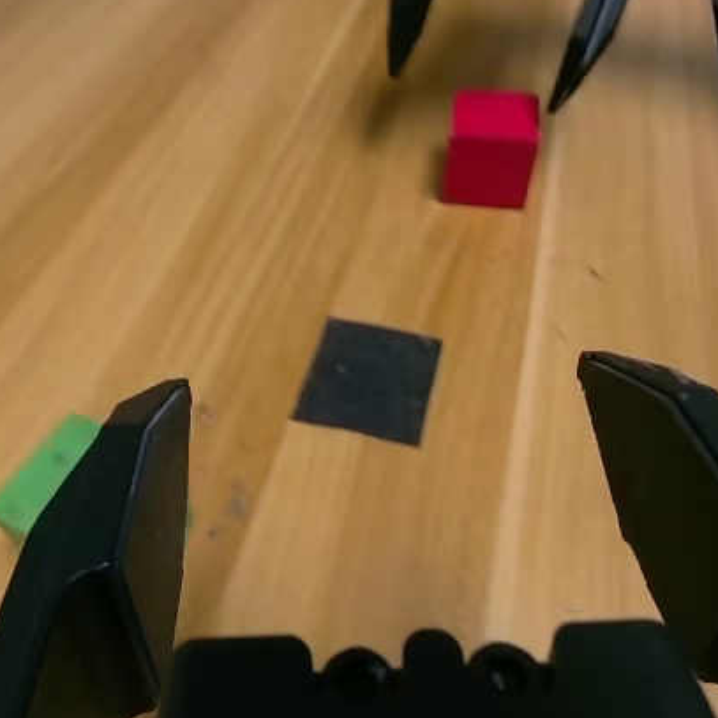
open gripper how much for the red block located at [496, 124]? approximately 4.0 cm
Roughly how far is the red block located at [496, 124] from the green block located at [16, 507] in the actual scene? approximately 26.6 cm
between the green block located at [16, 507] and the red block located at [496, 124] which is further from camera the red block
